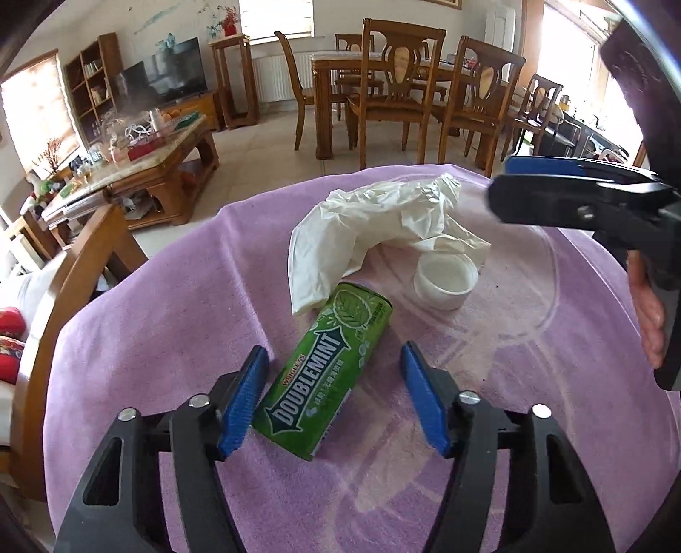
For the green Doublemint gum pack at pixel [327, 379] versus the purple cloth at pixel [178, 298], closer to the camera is the green Doublemint gum pack.
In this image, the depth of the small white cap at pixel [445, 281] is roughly 0.144 m.
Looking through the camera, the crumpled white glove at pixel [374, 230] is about 0.145 m away.
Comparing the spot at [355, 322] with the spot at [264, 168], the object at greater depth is the spot at [264, 168].
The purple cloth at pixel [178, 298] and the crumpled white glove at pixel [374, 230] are 0.128 m apart.
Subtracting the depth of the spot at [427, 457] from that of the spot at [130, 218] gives 1.224 m.
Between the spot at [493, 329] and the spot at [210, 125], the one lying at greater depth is the spot at [210, 125].
